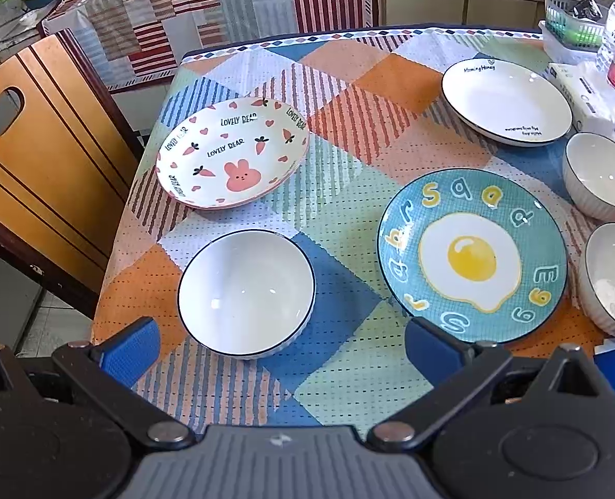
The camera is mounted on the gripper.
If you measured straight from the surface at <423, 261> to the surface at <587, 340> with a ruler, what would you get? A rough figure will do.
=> Approximately 200 mm
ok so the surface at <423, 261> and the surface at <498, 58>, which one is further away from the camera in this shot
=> The surface at <498, 58>
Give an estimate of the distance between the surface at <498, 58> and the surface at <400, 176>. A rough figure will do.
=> Approximately 371 mm
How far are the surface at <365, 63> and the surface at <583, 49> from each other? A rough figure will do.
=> Approximately 417 mm
